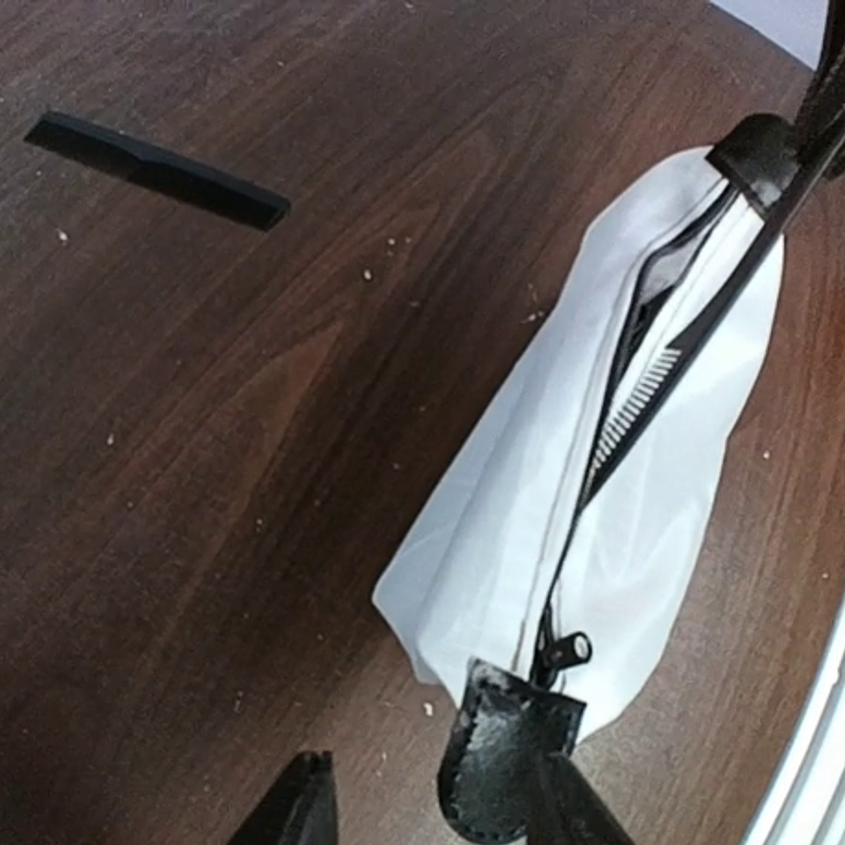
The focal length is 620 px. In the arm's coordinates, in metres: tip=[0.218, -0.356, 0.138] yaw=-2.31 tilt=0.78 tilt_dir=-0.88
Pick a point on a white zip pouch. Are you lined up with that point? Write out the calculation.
White zip pouch: at (469, 585)
Where the gripper would land, going straight down: (381, 726)
Error right in the image ≈ 0.011 m
Error up in the image ≈ 0.038 m
Image right, in the arm's axes = (cos(yaw), sin(yaw)) = (cos(-2.31), sin(-2.31)) = (-0.674, -0.739)
Image up, in the arm's axes = (-sin(yaw), cos(yaw)) = (0.739, -0.674)
Move = error right · image right + error up · image up = 0.011 · (-0.674, -0.739) + 0.038 · (0.739, -0.674) = (0.021, -0.034) m
Goal = tip + move = (0.218, -0.356) + (0.021, -0.034) = (0.239, -0.390) m
Length of the move = √(0.021² + (-0.034)²) = 0.040 m
Lined up (within 0.02 m)? 0.040 ≥ 0.02, so no
